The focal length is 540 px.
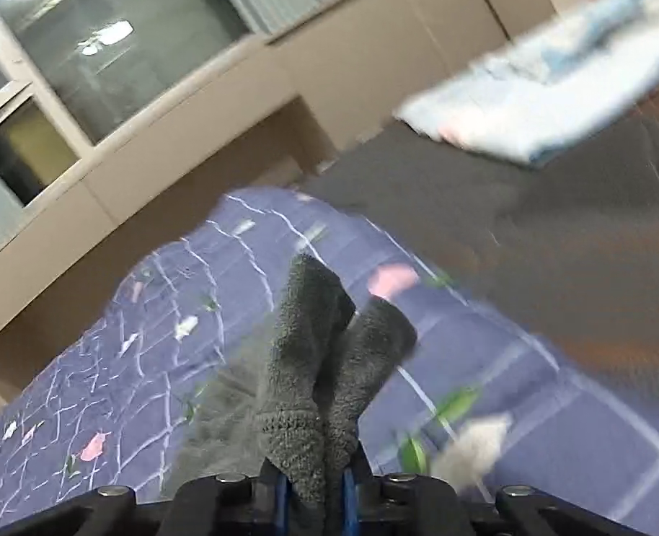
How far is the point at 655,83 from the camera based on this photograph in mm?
559

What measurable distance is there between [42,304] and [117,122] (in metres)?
0.866

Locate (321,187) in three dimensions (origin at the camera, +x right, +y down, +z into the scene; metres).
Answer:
(-0.015, -0.151, 1.000)

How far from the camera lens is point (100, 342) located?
95.1 centimetres

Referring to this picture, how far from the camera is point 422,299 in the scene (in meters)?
0.381

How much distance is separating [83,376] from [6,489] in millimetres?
254

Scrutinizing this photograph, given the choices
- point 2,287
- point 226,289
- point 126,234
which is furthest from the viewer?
point 126,234

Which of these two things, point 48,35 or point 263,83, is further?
point 48,35

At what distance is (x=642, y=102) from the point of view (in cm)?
55.2

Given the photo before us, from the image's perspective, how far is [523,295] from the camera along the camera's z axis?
15.58 inches

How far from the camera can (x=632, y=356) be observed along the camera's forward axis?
0.922 ft

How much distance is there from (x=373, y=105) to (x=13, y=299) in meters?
1.296

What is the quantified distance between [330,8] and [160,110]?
2.004 ft

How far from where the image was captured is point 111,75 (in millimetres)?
2100

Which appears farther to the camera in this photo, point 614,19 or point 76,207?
point 76,207

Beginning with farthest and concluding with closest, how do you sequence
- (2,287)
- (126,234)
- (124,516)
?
(126,234), (2,287), (124,516)

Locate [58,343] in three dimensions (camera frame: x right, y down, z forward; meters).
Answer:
(-1.008, 0.261, 1.815)

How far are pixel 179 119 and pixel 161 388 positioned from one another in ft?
3.806

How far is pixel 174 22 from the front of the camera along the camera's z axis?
2.148 meters

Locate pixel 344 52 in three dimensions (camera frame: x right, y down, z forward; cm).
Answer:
(4.8, -67.8, 159.9)

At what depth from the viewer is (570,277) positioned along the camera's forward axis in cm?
37.9

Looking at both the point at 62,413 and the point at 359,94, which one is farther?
the point at 359,94

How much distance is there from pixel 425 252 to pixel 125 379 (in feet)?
1.400
